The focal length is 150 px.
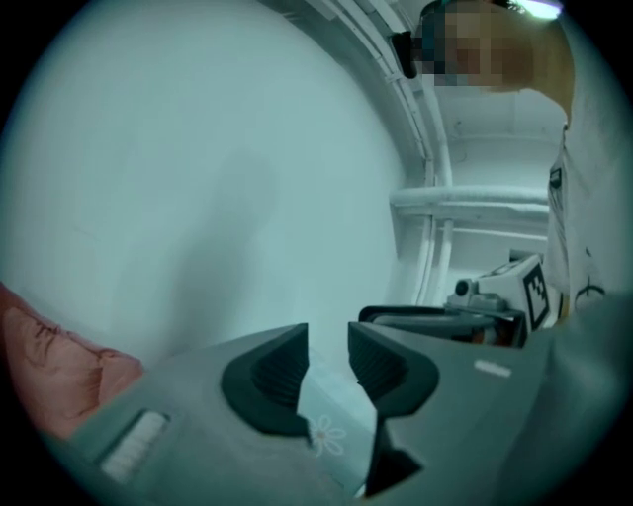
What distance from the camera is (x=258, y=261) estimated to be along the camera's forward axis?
2.060 ft

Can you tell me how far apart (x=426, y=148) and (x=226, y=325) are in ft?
8.061

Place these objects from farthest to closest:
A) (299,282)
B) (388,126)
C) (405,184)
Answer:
(405,184) → (388,126) → (299,282)

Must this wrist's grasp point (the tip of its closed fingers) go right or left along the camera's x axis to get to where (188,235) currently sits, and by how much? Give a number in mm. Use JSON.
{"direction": "left", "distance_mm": 488}

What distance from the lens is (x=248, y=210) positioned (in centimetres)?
56.8

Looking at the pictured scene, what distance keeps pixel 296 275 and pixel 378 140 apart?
1.467 metres

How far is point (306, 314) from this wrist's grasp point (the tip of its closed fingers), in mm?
822

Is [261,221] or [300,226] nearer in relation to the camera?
[261,221]

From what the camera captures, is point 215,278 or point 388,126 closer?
point 215,278

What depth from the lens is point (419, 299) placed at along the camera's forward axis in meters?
1.328

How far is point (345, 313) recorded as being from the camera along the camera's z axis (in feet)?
3.759

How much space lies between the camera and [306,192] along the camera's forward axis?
0.752 m

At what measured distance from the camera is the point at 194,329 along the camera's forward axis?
0.448 metres

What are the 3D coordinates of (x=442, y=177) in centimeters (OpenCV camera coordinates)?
(120.2, -75.0, 116.7)

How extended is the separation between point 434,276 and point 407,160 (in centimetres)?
167.2

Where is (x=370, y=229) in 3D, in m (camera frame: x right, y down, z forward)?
(0.411, -0.191, 1.254)

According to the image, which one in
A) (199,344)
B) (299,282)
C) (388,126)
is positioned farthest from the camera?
(388,126)

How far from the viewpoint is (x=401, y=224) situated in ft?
5.826

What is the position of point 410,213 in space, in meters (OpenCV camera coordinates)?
(0.993, -0.427, 1.517)

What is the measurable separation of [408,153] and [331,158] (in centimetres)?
171.9

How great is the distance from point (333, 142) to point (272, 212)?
0.638 m

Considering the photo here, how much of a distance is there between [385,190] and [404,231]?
2.416 feet

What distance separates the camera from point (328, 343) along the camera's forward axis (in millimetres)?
1040

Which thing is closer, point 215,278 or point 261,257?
point 215,278

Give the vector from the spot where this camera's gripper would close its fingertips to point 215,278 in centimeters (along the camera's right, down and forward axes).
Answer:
(-43.1, 5.1, 39.4)

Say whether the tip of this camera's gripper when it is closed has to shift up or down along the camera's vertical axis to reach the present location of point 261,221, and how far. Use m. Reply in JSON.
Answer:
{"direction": "up", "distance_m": 0.184}

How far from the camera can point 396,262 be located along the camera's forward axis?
1.798 metres
